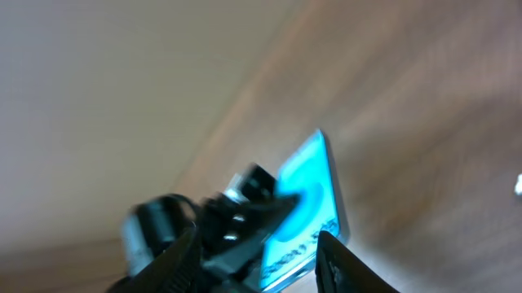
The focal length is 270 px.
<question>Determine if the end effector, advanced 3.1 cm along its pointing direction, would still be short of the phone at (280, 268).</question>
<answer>Yes.</answer>
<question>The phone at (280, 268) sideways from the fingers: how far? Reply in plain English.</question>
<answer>Around 1.4 cm to the right.</answer>
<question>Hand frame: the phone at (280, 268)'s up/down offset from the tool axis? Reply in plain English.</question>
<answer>About 7.2 cm down.</answer>
